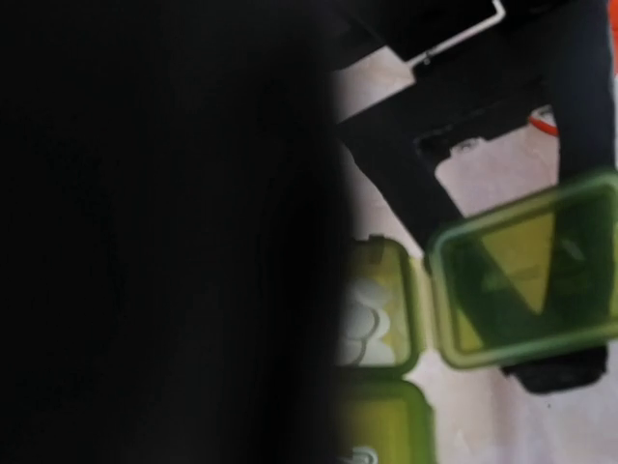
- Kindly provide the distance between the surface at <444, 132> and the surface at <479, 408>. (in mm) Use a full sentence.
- The straight-line distance between the surface at <444, 132> and the surface at <479, 408> is 154 mm.
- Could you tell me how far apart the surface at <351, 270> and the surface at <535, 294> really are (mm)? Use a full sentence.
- As the crow flies, the surface at <351, 270> to the surface at <535, 294> is 35 mm.
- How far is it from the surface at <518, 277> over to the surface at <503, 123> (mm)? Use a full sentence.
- The segment joining the surface at <518, 277> and the surface at <503, 123> has a length of 38 mm.
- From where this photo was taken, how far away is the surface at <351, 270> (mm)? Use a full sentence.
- In this image, the depth of the surface at <351, 270> is roughly 97 mm.
